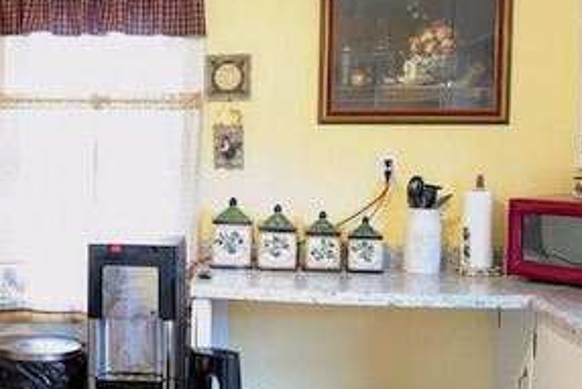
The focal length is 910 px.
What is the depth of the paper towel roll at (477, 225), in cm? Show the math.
Edge pixels: (477, 188), (476, 272)
Real span ≈ 31.0 cm
Span in pixels = √((477 - 476)² + (272 - 188)²) = 84 px
Depth = focal length × real span / span in pixels = 910 × 31.0 / 84 = 335.8 cm
